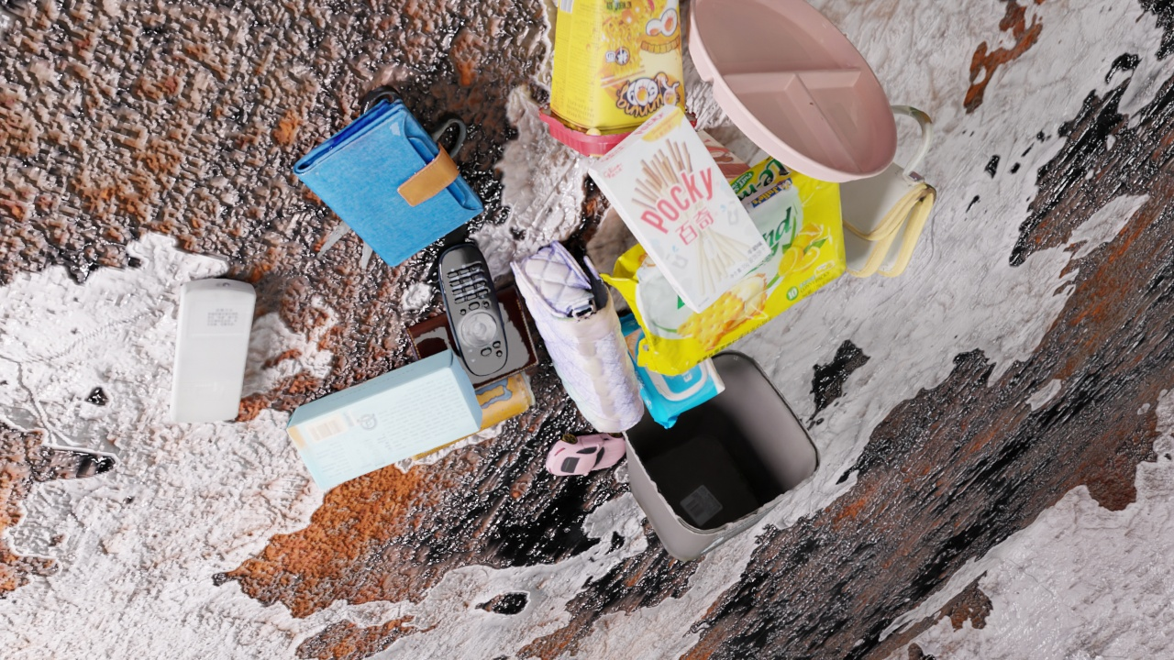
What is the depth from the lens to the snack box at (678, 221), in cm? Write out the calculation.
Edge pixels: (629, 134), (737, 282)
Actual size across the line of sight ≈ 15.1 cm
Apparent size = √((737 − 629)² + (282 − 134)²) = 183 px
Focal length ≈ 840 px
Distance from the camera = focal length × actual size ÷ apparent size = 840 × 15.1 ÷ 183 = 69.3 cm
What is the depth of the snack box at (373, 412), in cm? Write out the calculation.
Edge pixels: (298, 454), (472, 386)
Actual size across the line of sight ≈ 18.3 cm
Apparent size = √((472 − 298)² + (454 − 386)²) = 187 px
Distance from the camera = focal length × actual size ÷ apparent size = 840 × 18.3 ÷ 187 = 82.2 cm
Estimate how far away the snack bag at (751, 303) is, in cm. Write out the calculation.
Edge pixels: (635, 319), (839, 187)
Actual size across the line of sight ≈ 23.2 cm
Apparent size = √((839 − 635)² + (319 − 187)²) = 243 px
Distance from the camera = focal length × actual size ÷ apparent size = 840 × 23.2 ÷ 243 = 80.2 cm
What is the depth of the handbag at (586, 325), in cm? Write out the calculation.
Edge pixels: (542, 247), (626, 431)
Actual size across the line of sight ≈ 20.8 cm
Apparent size = √((626 − 542)² + (431 − 247)²) = 202 px
Distance from the camera = focal length × actual size ÷ apparent size = 840 × 20.8 ÷ 202 = 86.5 cm
